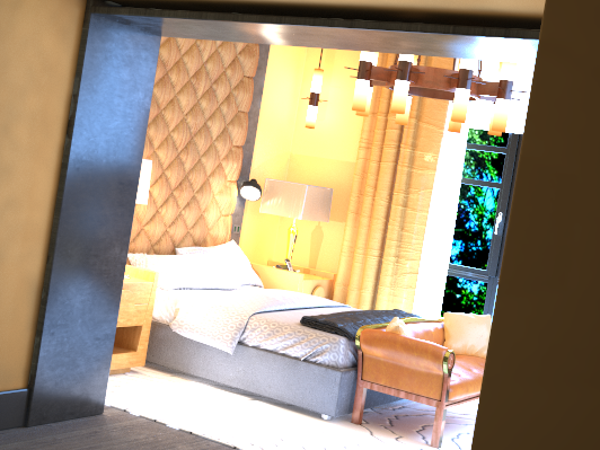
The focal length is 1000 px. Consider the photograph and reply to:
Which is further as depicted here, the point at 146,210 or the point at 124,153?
the point at 146,210

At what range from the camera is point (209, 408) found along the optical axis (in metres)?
6.01

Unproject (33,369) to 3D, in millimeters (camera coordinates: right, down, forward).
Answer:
(-1348, 730, 5004)

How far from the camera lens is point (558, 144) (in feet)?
10.5

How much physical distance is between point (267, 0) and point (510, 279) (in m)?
1.77

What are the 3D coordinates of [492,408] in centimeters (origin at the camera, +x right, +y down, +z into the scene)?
(62, 59, 327)

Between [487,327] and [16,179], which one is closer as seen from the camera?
[16,179]

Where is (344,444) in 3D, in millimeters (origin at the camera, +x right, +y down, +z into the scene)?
(250, 1246, 5715)

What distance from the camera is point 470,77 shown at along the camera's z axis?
605cm

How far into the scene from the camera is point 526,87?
8412 mm

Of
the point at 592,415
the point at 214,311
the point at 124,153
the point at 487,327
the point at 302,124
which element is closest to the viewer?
the point at 592,415

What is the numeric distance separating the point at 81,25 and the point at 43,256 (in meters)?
1.17

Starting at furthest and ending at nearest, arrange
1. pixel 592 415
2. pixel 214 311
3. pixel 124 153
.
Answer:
1. pixel 214 311
2. pixel 124 153
3. pixel 592 415

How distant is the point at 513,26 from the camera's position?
13.4 feet

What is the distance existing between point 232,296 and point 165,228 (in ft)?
3.37

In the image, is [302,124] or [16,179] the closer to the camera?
[16,179]

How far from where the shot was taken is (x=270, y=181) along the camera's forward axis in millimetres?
8543

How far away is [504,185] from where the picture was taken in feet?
27.8

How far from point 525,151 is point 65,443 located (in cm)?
278

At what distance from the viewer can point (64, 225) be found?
16.4 ft

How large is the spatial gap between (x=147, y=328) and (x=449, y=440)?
2.08m

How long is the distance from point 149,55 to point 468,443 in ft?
10.0

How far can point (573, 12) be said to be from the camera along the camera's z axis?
10.5 ft
